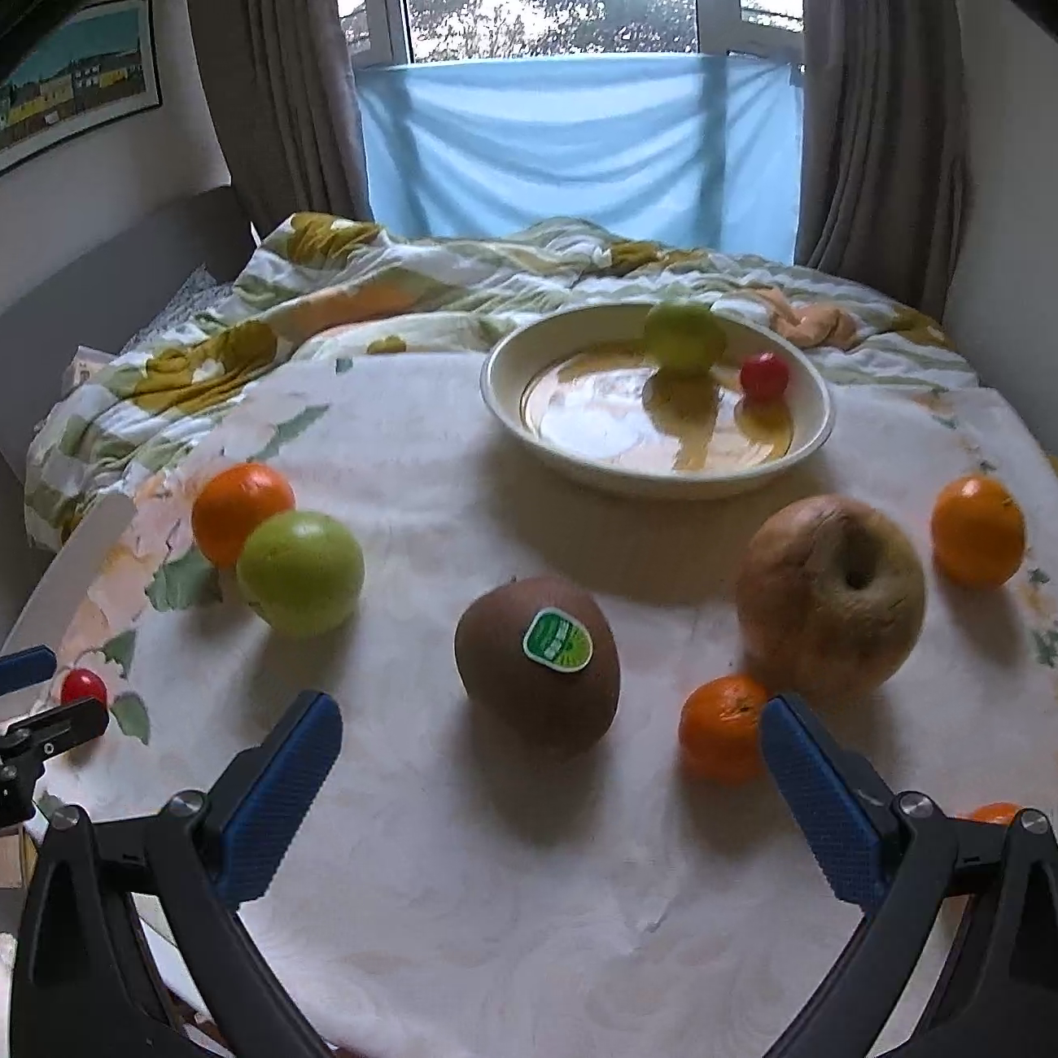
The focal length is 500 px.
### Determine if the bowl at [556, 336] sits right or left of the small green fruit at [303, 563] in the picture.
Right

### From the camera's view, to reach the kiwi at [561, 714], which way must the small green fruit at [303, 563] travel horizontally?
Right

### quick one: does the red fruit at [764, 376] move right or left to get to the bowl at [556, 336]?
Left

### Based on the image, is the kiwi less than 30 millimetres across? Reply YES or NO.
NO

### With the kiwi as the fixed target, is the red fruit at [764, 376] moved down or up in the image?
Down

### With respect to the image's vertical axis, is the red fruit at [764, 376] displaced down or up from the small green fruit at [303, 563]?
Up

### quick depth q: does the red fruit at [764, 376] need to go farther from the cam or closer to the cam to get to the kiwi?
Closer

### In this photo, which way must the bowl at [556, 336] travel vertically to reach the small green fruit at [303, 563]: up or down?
Down

